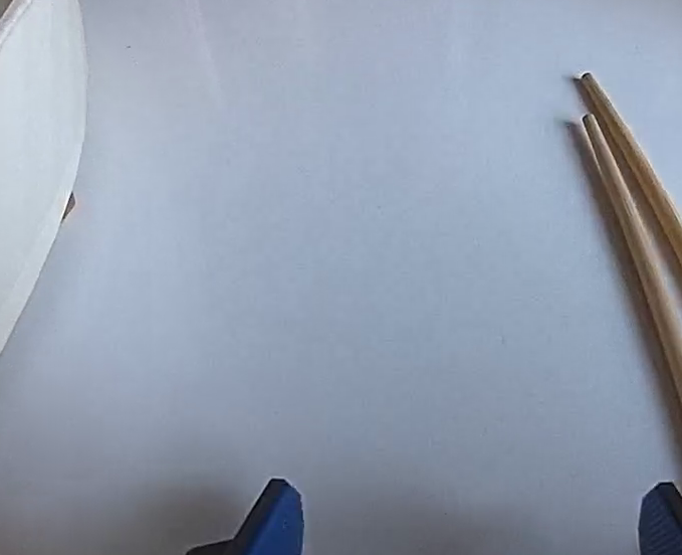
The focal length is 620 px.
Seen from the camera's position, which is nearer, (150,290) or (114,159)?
(150,290)

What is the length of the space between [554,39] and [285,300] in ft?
0.49

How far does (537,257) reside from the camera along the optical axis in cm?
17.0

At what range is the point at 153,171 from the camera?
0.20m

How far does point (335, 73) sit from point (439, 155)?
5.5 centimetres

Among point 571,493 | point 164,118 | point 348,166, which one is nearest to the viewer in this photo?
point 571,493

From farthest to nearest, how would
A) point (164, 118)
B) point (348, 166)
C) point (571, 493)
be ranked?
point (164, 118) > point (348, 166) > point (571, 493)

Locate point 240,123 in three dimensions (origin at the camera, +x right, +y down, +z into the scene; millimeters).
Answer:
(-36, -53, 208)

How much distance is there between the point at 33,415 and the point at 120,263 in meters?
0.05

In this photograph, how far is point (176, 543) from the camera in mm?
138

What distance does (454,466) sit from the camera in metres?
0.14

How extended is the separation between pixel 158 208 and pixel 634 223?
0.15m

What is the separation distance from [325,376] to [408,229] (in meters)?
0.05

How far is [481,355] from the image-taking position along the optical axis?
0.513 ft

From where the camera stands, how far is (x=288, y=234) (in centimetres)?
18.1

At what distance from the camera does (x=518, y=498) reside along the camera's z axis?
5.35 inches

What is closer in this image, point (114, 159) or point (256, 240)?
point (256, 240)

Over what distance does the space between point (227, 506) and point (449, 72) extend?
16.2cm

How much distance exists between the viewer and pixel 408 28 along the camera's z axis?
0.755 feet

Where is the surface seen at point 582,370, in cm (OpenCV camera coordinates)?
(6.3, 2.4, 15.1)

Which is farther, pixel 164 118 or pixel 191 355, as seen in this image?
pixel 164 118

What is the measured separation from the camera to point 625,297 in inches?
6.34

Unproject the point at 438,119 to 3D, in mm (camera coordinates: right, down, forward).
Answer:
(31, -54, 202)
